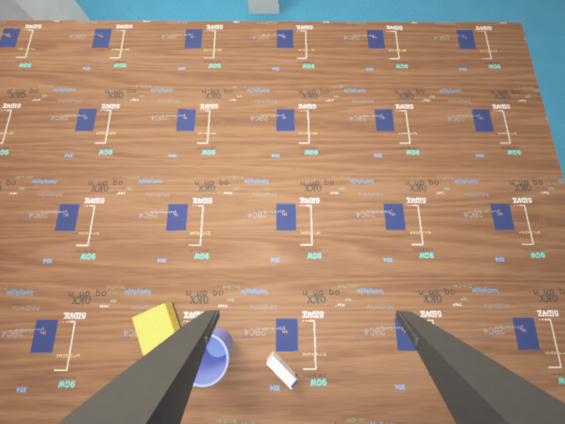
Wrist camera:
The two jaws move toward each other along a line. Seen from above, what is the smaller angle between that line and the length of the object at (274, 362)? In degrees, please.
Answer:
43
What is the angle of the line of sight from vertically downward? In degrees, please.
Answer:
13
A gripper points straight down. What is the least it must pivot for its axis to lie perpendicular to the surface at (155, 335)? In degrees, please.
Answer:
0
